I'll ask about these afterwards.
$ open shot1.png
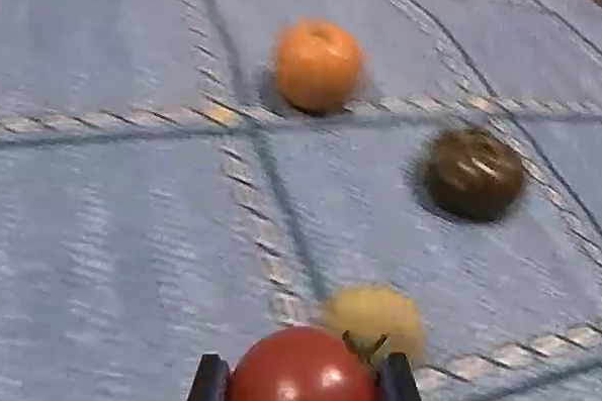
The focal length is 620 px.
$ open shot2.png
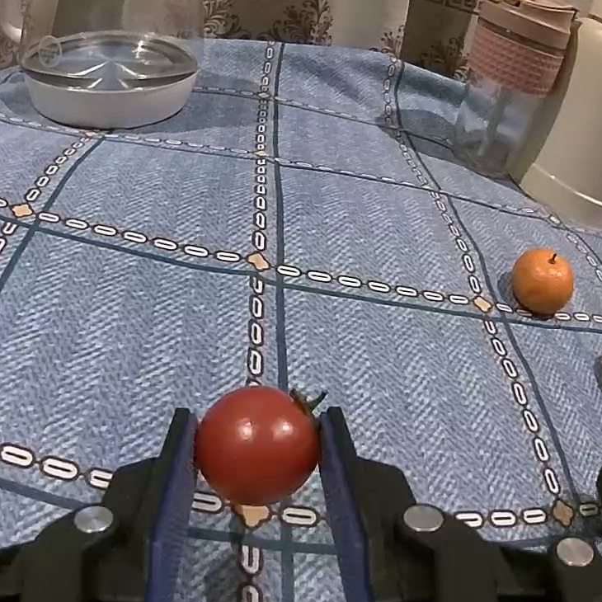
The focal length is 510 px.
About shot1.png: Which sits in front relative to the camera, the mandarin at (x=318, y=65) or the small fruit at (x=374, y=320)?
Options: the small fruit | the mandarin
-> the small fruit
